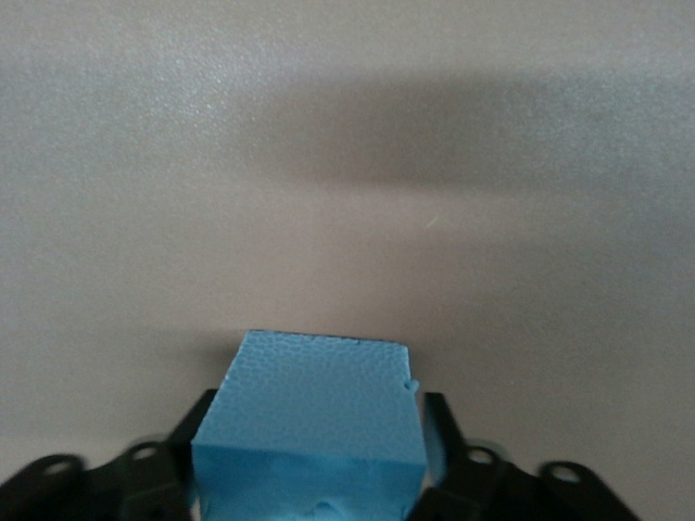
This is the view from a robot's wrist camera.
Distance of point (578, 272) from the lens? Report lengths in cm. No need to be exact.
14
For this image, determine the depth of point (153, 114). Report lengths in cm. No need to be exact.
12
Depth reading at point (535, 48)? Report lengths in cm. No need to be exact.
12
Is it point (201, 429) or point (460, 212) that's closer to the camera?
point (201, 429)
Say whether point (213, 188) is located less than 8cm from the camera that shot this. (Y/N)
N
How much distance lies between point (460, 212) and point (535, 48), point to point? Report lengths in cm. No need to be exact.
5
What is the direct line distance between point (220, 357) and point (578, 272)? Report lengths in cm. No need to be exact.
13
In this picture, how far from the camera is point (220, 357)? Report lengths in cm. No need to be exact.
15
